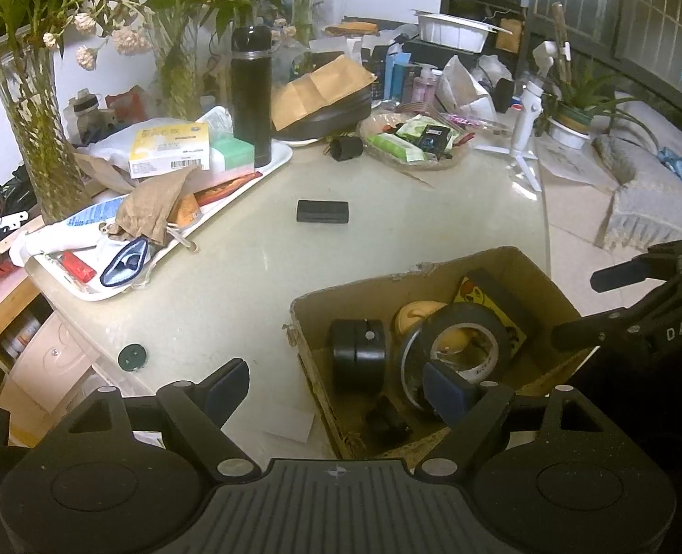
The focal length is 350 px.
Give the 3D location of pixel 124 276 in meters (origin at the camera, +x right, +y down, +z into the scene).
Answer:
(-0.228, -0.002, 0.313)

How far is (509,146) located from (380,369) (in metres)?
0.69

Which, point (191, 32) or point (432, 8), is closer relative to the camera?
point (191, 32)

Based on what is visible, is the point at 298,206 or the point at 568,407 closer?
the point at 568,407

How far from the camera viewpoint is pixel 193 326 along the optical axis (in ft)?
1.05

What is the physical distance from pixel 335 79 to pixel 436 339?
0.54 metres

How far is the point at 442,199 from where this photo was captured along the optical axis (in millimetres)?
523

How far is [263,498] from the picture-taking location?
1.97 inches

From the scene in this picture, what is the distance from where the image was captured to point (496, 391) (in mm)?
91

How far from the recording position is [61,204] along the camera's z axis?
0.36 m

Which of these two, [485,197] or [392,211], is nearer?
[392,211]

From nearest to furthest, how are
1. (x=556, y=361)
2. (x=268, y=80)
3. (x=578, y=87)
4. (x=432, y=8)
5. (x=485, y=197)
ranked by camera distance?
(x=556, y=361), (x=268, y=80), (x=485, y=197), (x=432, y=8), (x=578, y=87)

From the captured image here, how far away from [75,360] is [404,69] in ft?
3.44

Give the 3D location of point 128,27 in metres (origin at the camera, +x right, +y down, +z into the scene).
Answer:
(-0.173, -0.207, 0.186)

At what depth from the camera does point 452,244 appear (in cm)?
44.1

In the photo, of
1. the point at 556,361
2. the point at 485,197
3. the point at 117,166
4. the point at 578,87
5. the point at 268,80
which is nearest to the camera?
the point at 556,361

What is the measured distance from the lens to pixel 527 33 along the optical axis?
1.02 meters

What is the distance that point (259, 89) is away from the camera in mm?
467

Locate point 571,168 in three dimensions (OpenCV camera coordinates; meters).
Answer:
(0.974, -0.465, 1.169)

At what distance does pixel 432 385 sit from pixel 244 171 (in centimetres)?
46.3

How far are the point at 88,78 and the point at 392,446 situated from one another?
3.539ft

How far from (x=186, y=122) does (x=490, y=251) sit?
0.48 meters

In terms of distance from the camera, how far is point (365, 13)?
1234mm
